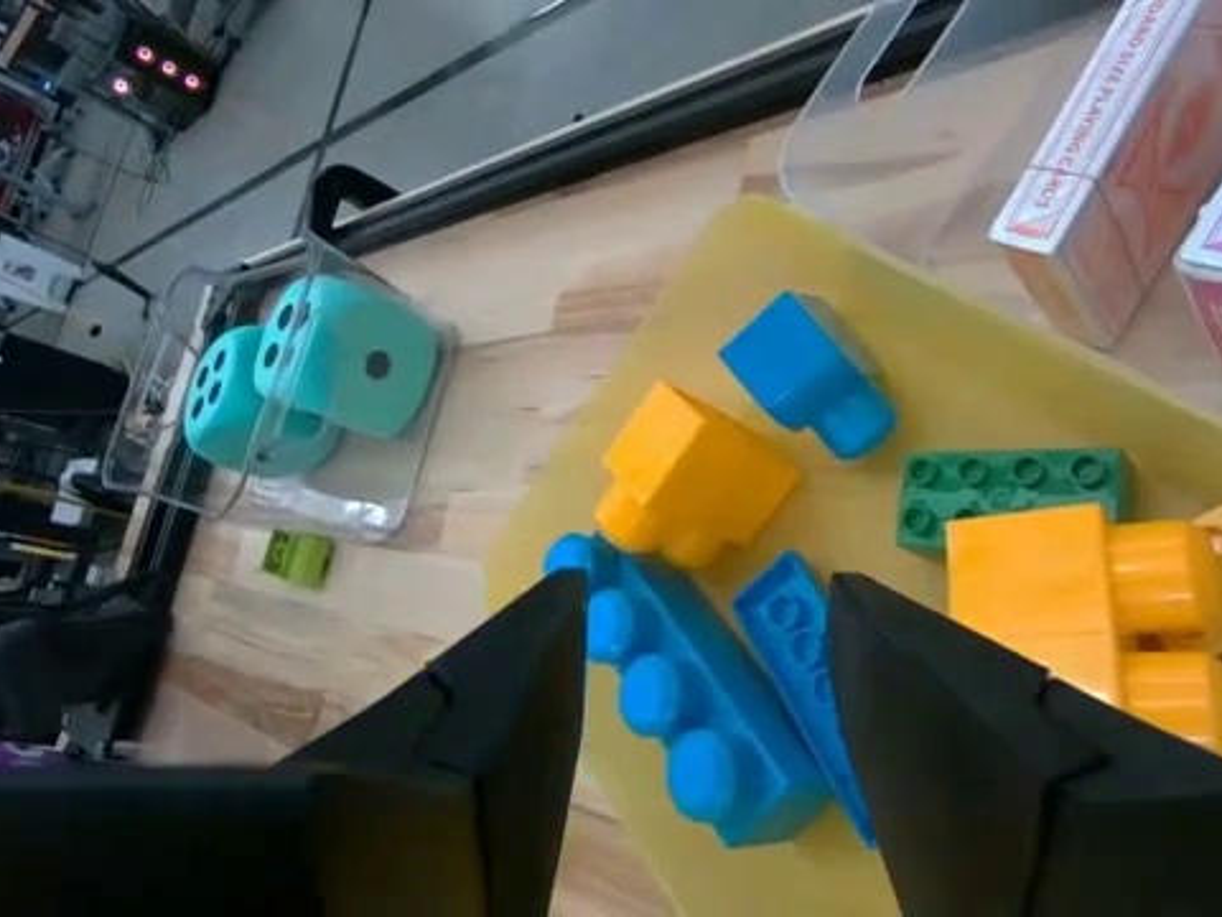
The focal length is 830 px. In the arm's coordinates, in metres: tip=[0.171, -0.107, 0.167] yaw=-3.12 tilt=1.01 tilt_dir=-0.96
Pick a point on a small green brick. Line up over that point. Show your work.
Small green brick: at (963, 485)
Going straight down, the gripper lands at: (1090, 725)
Gap right in the image ≈ -0.016 m
Gap up in the image ≈ 0.072 m
Image right, in the arm's axes = (cos(yaw), sin(yaw)) = (cos(-3.12), sin(-3.12)) = (-1.000, -0.022)
Image up, in the arm's axes = (-sin(yaw), cos(yaw)) = (0.022, -1.000)
Move = gap right · image right + gap up · image up = -0.016 · (-1.000, -0.022) + 0.072 · (0.022, -1.000) = (0.018, -0.072) m
Goal = tip + move = (0.171, -0.107) + (0.018, -0.072) = (0.189, -0.179) m
Distance to move = √(0.018² + (-0.072)²) = 0.074 m
Lined up before moving (within 0.02 m)? 0.074 ≥ 0.02, so no
